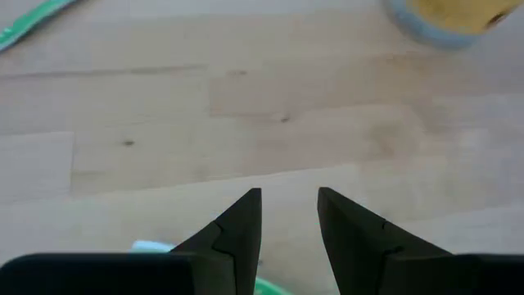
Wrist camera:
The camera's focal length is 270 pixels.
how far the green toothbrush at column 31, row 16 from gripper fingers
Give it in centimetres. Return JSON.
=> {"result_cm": 24.9}
